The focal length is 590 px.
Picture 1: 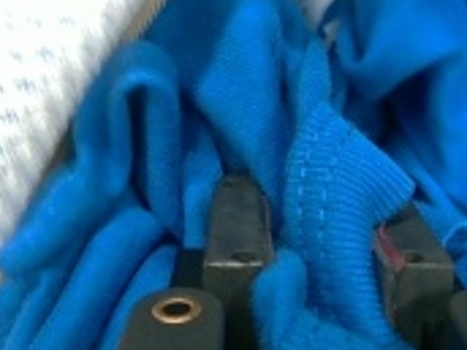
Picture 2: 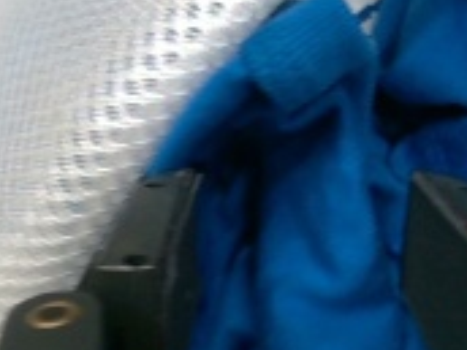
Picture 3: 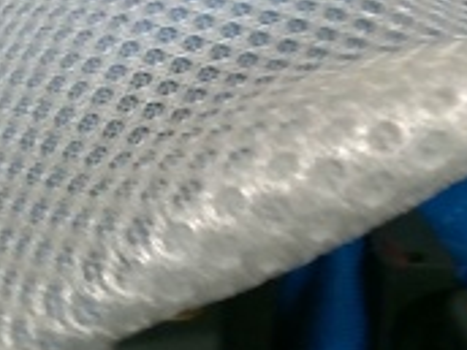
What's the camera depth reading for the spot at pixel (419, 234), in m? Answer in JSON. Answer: {"estimate_m": 0.086}
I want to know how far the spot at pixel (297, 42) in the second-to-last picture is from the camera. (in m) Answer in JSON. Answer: {"estimate_m": 0.114}
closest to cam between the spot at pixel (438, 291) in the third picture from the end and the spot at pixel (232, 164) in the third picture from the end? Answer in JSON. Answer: {"estimate": "spot at pixel (438, 291) in the third picture from the end"}
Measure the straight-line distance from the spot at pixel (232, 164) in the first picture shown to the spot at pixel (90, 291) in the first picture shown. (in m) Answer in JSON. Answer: {"estimate_m": 0.034}
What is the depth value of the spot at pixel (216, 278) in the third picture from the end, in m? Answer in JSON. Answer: {"estimate_m": 0.079}
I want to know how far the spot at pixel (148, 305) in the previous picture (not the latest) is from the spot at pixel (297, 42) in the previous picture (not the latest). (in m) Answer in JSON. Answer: {"estimate_m": 0.065}
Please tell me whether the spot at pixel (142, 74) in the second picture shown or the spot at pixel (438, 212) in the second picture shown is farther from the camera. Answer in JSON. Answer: {"estimate": "spot at pixel (142, 74) in the second picture shown"}
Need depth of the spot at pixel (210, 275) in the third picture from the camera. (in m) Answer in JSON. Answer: {"estimate_m": 0.073}
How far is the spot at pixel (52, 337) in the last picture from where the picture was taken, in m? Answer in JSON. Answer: {"estimate_m": 0.076}
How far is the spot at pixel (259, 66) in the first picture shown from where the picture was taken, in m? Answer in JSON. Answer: {"estimate_m": 0.101}
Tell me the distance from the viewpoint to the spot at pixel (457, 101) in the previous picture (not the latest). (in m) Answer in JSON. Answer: {"estimate_m": 0.145}
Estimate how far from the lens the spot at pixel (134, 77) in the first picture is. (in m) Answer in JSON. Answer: {"estimate_m": 0.096}
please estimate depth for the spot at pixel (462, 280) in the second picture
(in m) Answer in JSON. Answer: {"estimate_m": 0.078}
